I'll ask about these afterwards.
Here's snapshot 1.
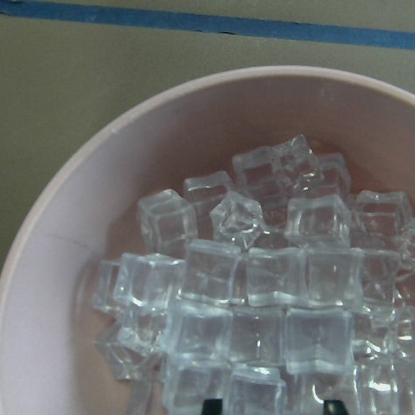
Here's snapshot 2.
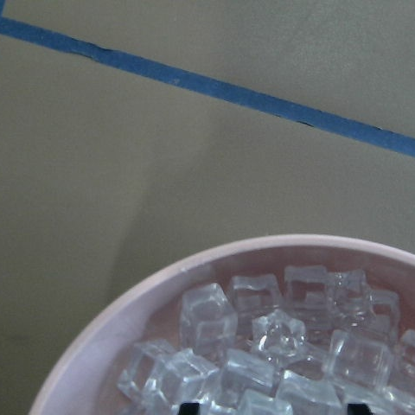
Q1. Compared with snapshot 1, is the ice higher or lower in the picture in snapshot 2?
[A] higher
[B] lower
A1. B

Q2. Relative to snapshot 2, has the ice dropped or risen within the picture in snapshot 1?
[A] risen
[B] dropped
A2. A

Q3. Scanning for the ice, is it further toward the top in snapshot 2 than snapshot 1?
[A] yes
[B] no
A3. B

